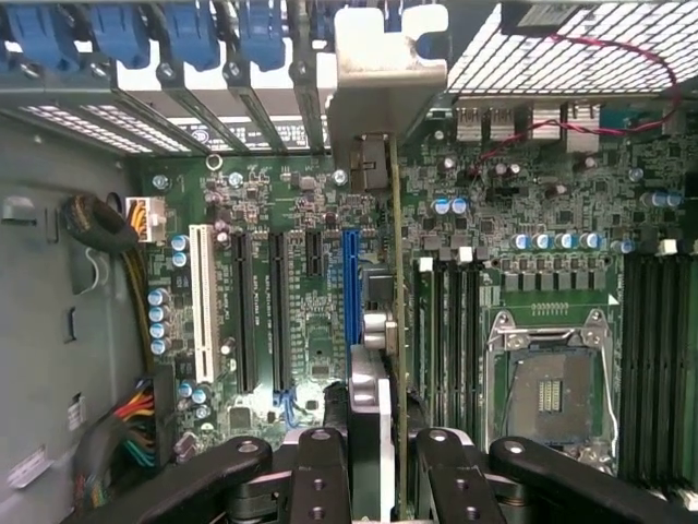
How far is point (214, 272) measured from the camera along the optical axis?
23.9 cm

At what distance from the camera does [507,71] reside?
0.174 m

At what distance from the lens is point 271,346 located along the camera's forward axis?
0.802 ft

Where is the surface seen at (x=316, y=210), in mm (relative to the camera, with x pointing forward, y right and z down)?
(242, -18, -32)

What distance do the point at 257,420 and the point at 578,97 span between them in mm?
240

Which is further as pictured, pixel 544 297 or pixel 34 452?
pixel 544 297

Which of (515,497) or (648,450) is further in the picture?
(648,450)

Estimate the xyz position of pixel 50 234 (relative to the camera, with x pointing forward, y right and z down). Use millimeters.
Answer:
(173, -121, -13)

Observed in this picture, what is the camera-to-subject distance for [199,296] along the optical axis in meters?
0.232

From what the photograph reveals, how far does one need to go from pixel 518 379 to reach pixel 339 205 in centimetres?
14.5

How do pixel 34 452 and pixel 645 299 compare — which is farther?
pixel 645 299

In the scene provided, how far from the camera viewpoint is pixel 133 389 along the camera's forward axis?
233 mm

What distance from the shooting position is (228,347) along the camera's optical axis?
0.239m

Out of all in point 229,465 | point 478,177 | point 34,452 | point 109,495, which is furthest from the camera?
point 478,177

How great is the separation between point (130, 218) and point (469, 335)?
19.1cm

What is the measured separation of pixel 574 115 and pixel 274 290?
180mm

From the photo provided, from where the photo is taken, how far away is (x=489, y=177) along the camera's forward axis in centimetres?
24.1

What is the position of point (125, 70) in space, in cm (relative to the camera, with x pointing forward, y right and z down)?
(12.9, -6.7, -5.9)

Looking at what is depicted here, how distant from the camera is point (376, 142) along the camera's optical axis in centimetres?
12.5

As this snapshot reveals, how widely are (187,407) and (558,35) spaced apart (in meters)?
0.239

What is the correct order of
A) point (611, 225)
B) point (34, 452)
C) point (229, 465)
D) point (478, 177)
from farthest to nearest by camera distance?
point (611, 225) > point (478, 177) > point (34, 452) > point (229, 465)

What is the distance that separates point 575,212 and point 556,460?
0.189m

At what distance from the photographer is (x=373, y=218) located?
0.243m
